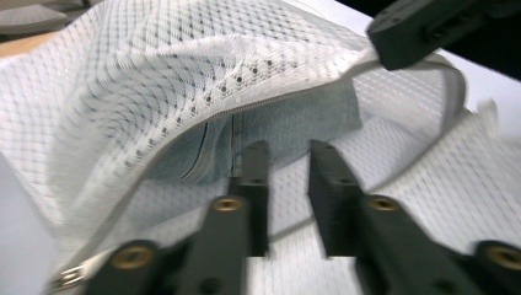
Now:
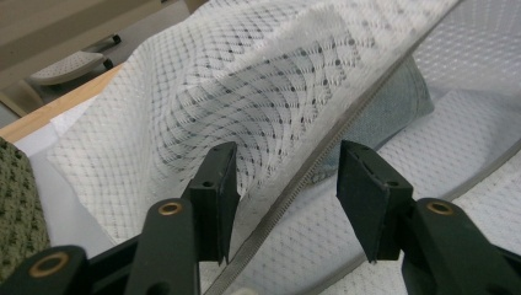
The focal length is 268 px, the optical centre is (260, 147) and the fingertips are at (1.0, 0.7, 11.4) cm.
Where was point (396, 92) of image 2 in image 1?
[330, 104]
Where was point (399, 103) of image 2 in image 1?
[332, 115]
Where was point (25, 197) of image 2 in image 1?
out of view
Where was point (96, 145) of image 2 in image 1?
[28, 93]
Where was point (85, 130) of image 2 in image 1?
[18, 76]
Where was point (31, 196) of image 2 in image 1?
out of view
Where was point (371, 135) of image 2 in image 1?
[303, 139]
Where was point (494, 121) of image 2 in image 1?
[406, 145]
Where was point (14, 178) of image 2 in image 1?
out of view
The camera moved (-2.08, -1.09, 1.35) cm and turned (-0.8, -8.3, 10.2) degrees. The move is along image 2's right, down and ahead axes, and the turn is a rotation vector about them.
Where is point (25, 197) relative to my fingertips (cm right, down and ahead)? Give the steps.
In image 1: out of view, so can't triangulate
Depth by eye ≈ 22.7 cm
Right of the camera ≈ -20.2 cm
Down from the camera ≈ 4.2 cm
Offset = (right, down, depth) - fingertips = (-20.2, 4.2, 22.7) - (1.0, 0.7, 11.4) = (-21.2, 3.5, 11.3) cm
Between the fingers? no
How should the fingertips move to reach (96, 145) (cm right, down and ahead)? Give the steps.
In image 1: (28, 93)
Lens distortion: small
Without the rotation = (28, 93) rotated by (0.8, 8.3, -10.2) degrees = (83, 129)
Parallax in y = 129 - 145 = -16 px
Pixels from centre = 129 - 147 = -18 px
Depth = (focal length * move down - pixels from centre * move ahead) / parallax = (268 * (-1.09) - (-18) * 1.35) / (-16) = (-292.12 - (-24.3)) / (-16) = -267.82 / (-16) = 16.7 cm
Right of the camera = (x - centre x) * depth / focal length = (96 - 260) * 16.7 / 268 = -10.2 cm
Down from the camera = (y - centre y) * depth / focal length = (145 - 147) * 16.7 / 268 = -0.1 cm
Offset = (right, down, depth) - fingertips = (-10.2, -0.1, 16.7) - (1.0, 0.7, 11.4) = (-11.2, -0.8, 5.3) cm
Between the fingers? no
